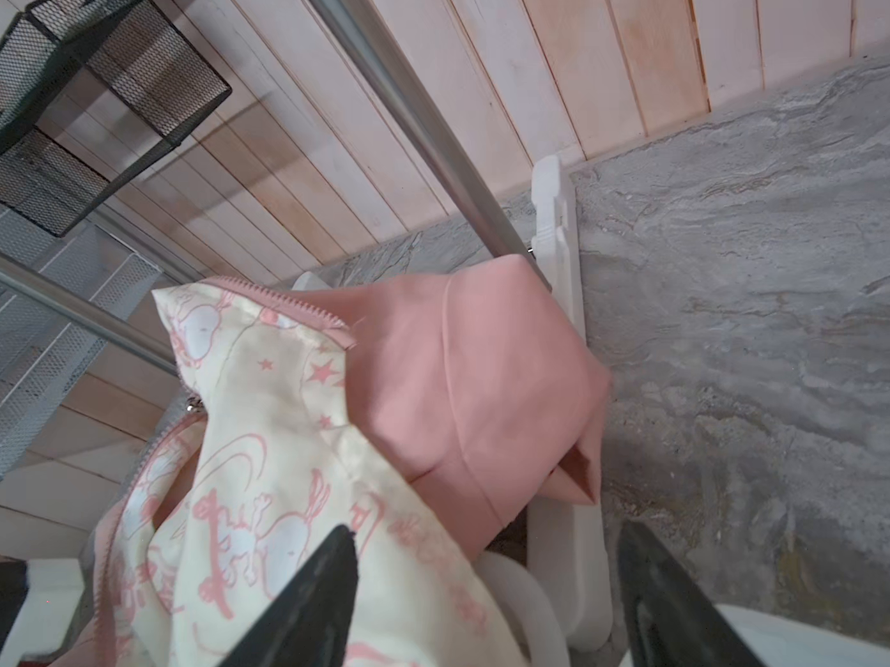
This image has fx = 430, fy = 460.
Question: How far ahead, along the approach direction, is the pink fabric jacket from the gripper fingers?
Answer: 3.9 in.

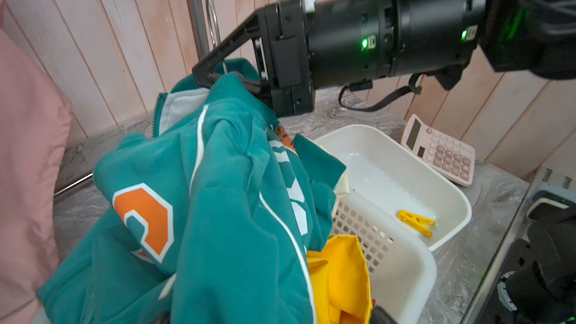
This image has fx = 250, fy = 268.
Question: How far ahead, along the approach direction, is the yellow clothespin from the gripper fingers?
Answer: 11.1 in.

